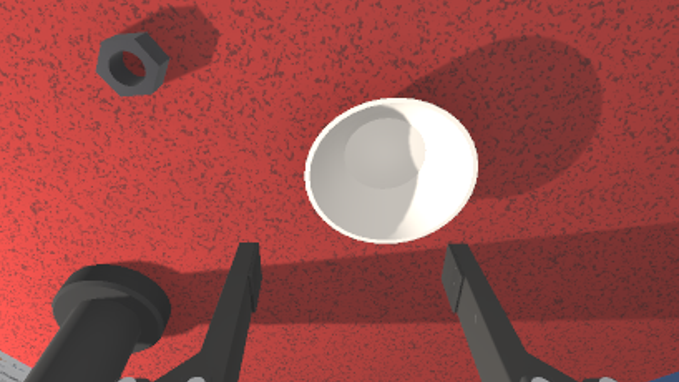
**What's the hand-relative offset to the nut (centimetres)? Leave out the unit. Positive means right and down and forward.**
[-12.9, -2.9, 12.5]

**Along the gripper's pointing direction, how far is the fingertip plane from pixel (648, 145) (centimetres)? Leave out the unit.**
12.8

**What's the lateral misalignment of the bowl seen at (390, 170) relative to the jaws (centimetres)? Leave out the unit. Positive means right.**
3.5

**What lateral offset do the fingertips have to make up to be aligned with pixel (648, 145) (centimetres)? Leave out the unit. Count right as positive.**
20.3

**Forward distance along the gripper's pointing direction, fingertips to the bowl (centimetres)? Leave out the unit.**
12.8

